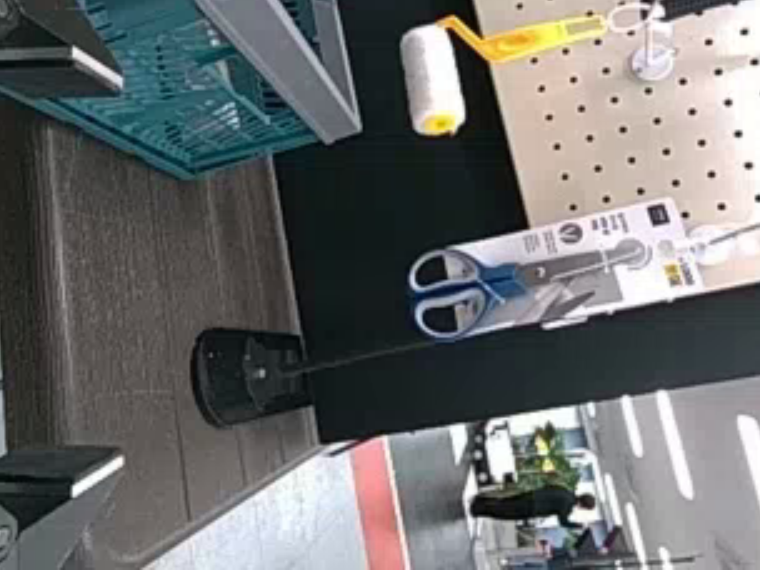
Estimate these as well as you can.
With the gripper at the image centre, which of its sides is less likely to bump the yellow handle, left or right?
left
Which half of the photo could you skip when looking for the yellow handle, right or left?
left
